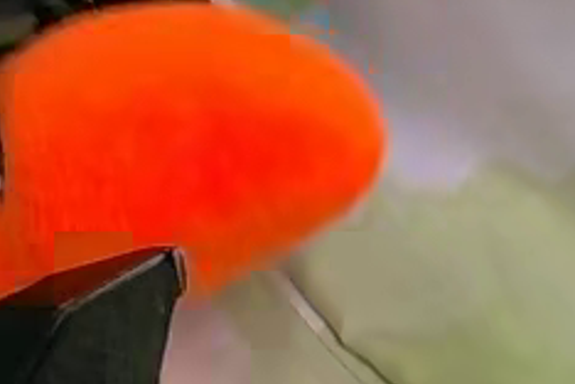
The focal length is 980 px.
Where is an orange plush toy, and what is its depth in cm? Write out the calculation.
Location: (205, 131)
Opposite edges: (7, 157), (385, 140)
Size in pixels = √((385 − 7)² + (157 − 140)²) = 378 px
True size ≈ 7.0 cm
Depth = focal length × true size / size in pixels = 980 × 7.0 / 378 = 18.1 cm
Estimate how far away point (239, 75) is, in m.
0.185
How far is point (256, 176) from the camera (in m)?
0.182
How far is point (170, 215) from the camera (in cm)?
17.7
